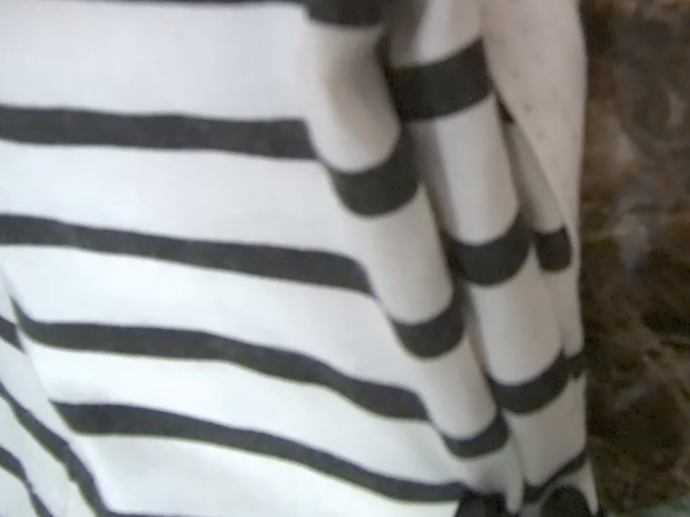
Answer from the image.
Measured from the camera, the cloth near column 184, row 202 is 93 millimetres away.
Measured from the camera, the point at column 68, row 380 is 129 millimetres away.
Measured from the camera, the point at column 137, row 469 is 131 millimetres away.
